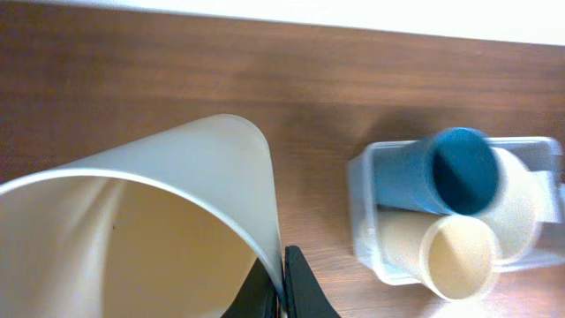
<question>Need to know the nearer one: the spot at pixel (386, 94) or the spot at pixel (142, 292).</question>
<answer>Comparing the spot at pixel (386, 94) with the spot at pixel (142, 292), the nearer to the camera is the spot at pixel (142, 292).</answer>
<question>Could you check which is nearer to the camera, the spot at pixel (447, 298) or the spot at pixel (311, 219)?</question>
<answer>Between the spot at pixel (311, 219) and the spot at pixel (447, 298), the nearer to the camera turns out to be the spot at pixel (447, 298).</answer>
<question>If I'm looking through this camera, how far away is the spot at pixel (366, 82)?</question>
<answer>From the lens, the spot at pixel (366, 82) is about 503mm away.</answer>
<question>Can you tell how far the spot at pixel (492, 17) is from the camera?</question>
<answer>The depth of the spot at pixel (492, 17) is 509mm.</answer>
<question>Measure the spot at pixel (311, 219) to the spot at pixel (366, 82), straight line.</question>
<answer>In the real scene, the spot at pixel (311, 219) and the spot at pixel (366, 82) are separated by 257mm, point to point.</answer>
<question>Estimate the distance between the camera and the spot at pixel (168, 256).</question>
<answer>The camera sees the spot at pixel (168, 256) at a depth of 134mm.</answer>
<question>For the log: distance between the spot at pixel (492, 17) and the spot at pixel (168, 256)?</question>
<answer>The distance of the spot at pixel (492, 17) from the spot at pixel (168, 256) is about 645mm.</answer>
